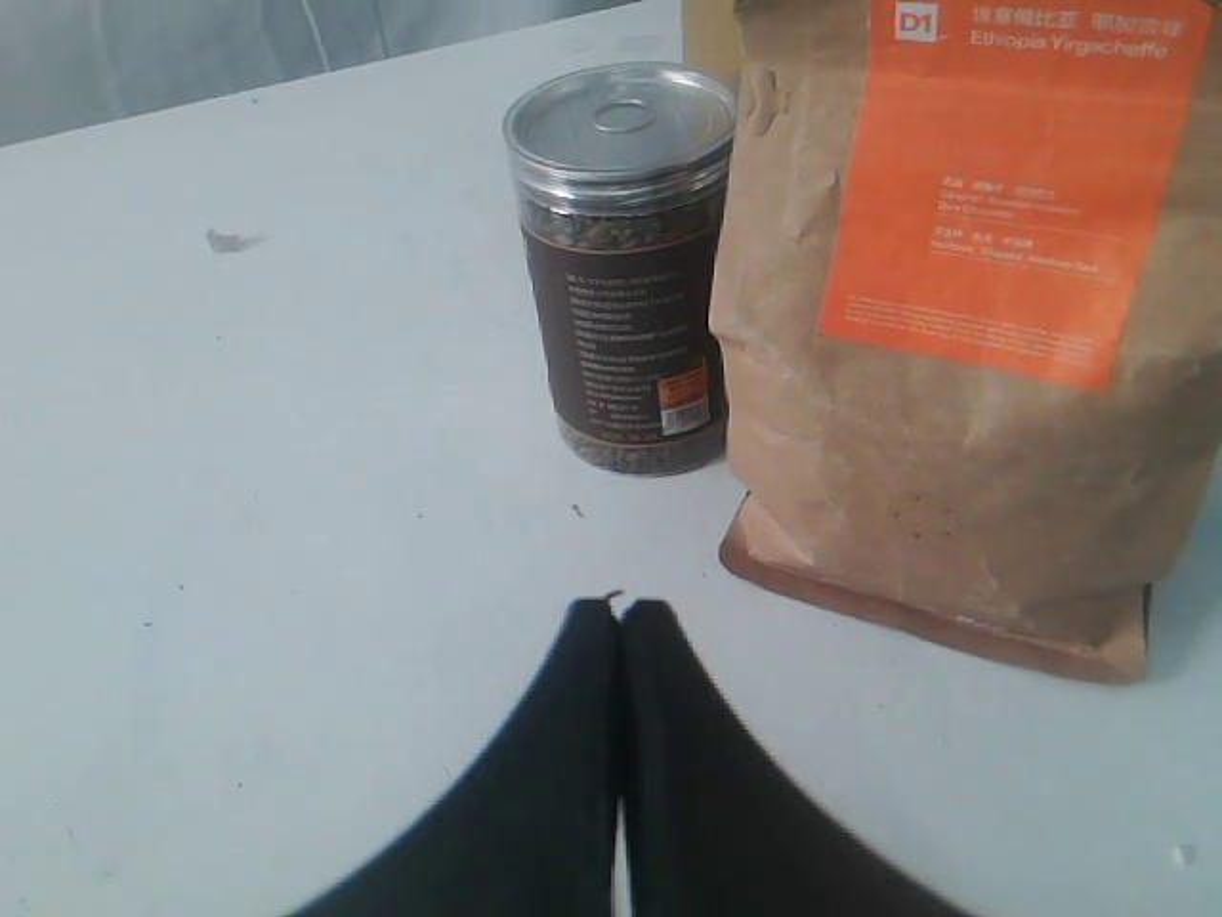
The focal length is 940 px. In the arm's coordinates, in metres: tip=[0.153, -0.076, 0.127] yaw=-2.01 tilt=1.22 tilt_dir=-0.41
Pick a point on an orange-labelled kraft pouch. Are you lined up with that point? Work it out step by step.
Orange-labelled kraft pouch: at (969, 285)
Going straight down, the gripper lands: below the image
Offset right in the image ≈ 0.077 m
Offset up in the image ≈ 0.110 m
Image right, in the arm's axes = (cos(yaw), sin(yaw)) = (cos(-2.01), sin(-2.01)) = (-0.425, -0.905)
Image up, in the arm's axes = (-sin(yaw), cos(yaw)) = (0.905, -0.425)
Move = offset right × image right + offset up × image up = 0.077 × (-0.425, -0.905) + 0.110 × (0.905, -0.425) = (0.067, -0.116) m
New position = tip + move = (0.153, -0.076) + (0.067, -0.116) = (0.220, -0.192) m
Length of the move = √(0.067² + (-0.116)²) = 0.134 m
Lined up (within 0.02 m)? 0.134 ≥ 0.02, so no
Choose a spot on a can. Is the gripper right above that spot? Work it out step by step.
Can: at (621, 144)
Going straight down, the gripper lands: below the image
Offset right in the image ≈ 0.000 m
Offset up in the image ≈ 0.188 m
Image right, in the arm's axes = (cos(yaw), sin(yaw)) = (cos(-2.01), sin(-2.01)) = (-0.425, -0.905)
Image up, in the arm's axes = (-sin(yaw), cos(yaw)) = (0.905, -0.425)
Move = offset right × image right + offset up × image up = 0.000 × (-0.425, -0.905) + 0.188 × (0.905, -0.425) = (0.170, -0.080) m
New position = tip + move = (0.153, -0.076) + (0.170, -0.080) = (0.323, -0.156) m
Length of the move = √(0.170² + (-0.080)²) = 0.188 m
Lined up (within 0.02 m)? 0.188 ≥ 0.02, so no
